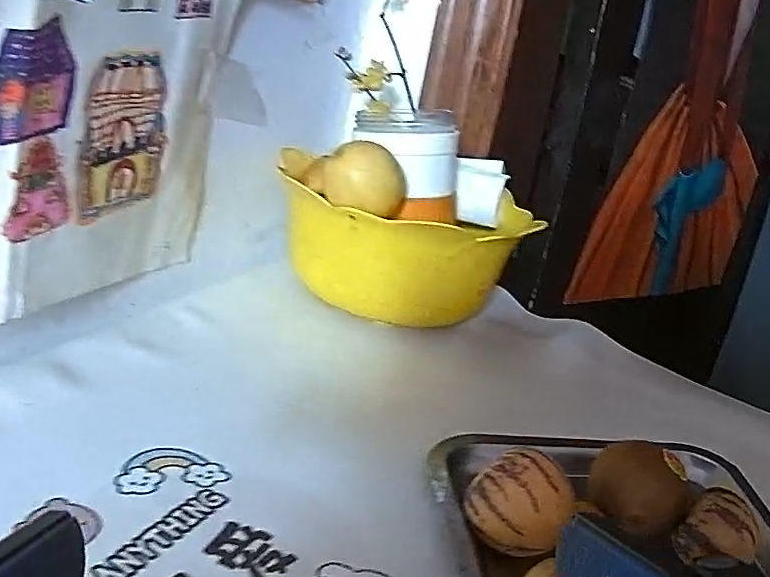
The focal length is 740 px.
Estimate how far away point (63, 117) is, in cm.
38.2
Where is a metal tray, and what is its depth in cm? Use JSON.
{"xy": [454, 459], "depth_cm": 40.3}
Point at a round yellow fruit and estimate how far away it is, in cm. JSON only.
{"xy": [365, 179], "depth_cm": 48.7}
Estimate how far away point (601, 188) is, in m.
0.916
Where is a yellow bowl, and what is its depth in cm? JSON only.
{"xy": [404, 274], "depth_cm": 52.1}
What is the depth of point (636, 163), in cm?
94.2
